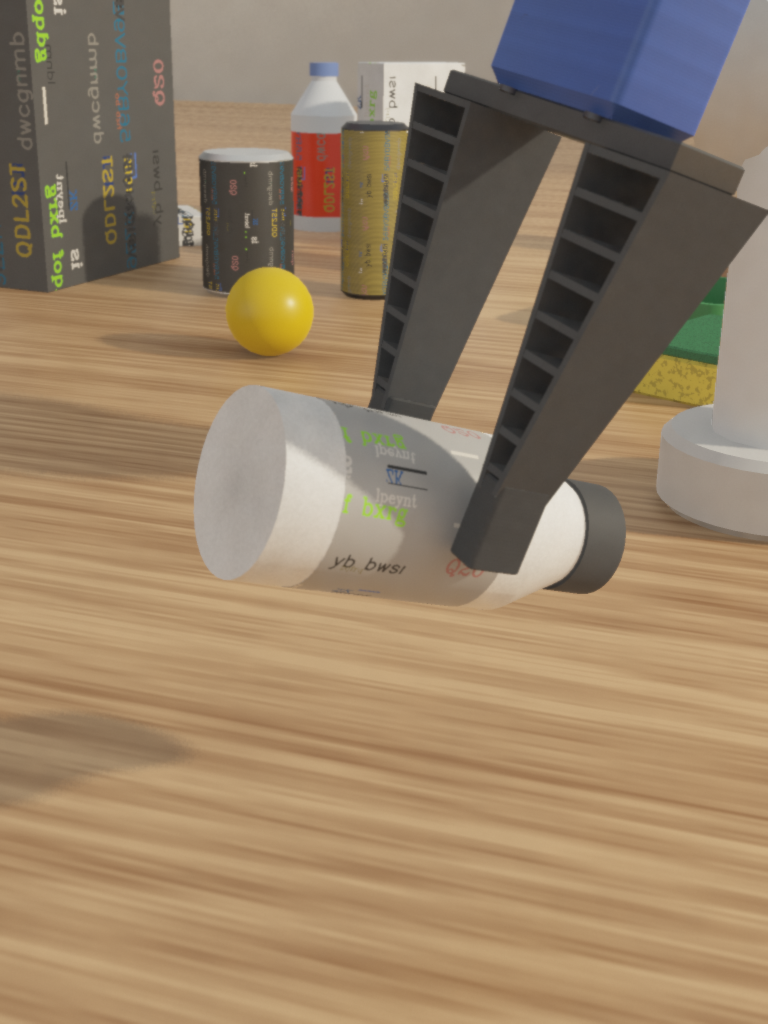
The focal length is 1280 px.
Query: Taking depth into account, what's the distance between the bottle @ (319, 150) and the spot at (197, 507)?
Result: About 1.095 metres.
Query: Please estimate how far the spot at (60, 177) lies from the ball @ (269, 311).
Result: About 0.315 metres.
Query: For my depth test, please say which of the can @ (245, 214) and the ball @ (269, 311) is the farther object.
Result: The can.
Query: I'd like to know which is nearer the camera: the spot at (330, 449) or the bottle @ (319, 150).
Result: The spot at (330, 449).
